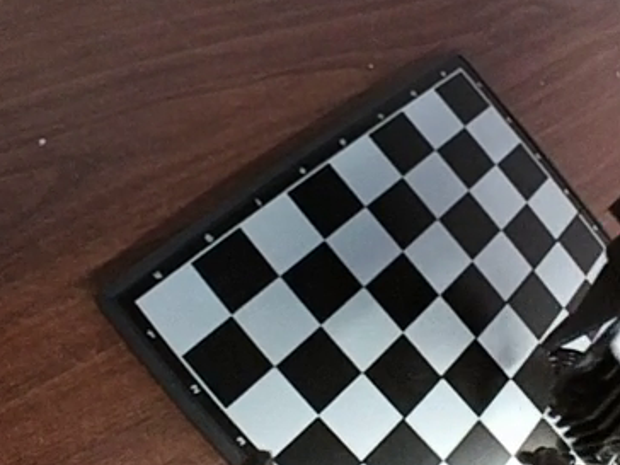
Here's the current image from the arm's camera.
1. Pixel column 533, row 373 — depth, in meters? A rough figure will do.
0.31
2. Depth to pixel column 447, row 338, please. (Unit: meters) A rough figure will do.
0.30
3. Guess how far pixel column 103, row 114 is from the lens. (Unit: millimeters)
298
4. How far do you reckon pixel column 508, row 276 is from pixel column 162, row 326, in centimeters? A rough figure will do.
20
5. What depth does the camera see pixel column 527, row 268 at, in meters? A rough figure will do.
0.33
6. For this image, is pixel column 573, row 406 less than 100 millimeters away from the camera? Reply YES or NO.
NO
